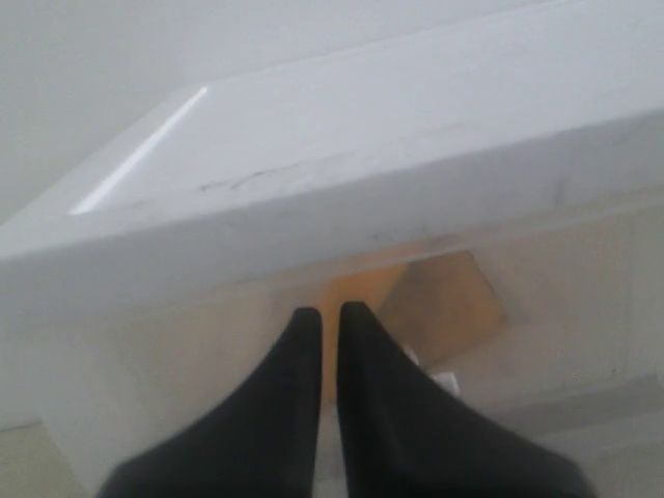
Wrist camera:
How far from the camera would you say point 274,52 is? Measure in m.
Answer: about 0.334 metres
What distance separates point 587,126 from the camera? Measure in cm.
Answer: about 10.6 centimetres
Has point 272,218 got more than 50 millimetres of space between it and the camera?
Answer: yes
